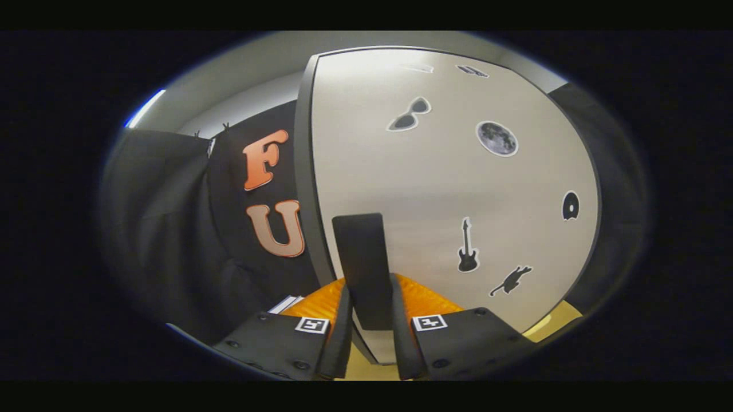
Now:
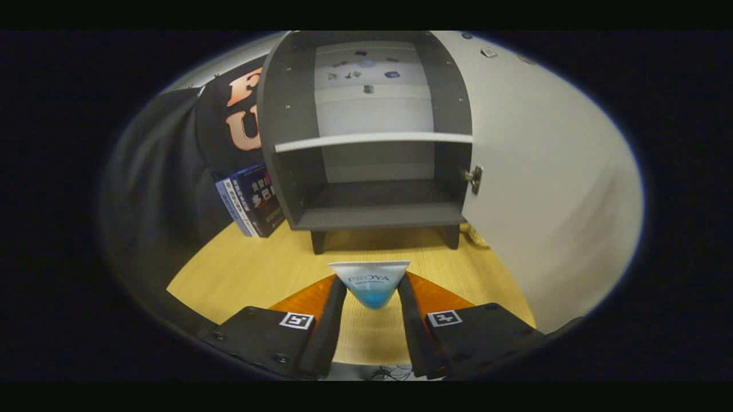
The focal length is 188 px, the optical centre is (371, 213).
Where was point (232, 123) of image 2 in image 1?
[254, 218]
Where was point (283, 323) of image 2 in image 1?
on the gripper
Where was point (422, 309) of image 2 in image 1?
on the gripper
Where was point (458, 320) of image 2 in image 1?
on the gripper
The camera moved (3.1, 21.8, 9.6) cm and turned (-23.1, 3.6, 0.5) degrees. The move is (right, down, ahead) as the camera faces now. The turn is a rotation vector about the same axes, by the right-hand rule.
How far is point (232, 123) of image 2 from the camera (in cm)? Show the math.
Same point in image 1: (254, 218)
Lens distortion: too large to triangulate
Depth by eye ~ 63.7 cm
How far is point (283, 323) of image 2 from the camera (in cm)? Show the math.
Same point in image 1: it moves with the camera, so can't triangulate
Depth by eye ~ 6.3 cm
